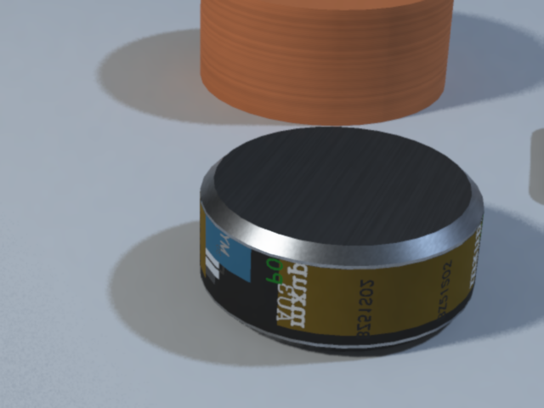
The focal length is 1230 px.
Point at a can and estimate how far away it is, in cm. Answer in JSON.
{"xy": [339, 237], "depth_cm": 33.8}
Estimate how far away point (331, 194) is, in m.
0.36
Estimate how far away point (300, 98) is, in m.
0.48
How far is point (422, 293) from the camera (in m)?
0.34
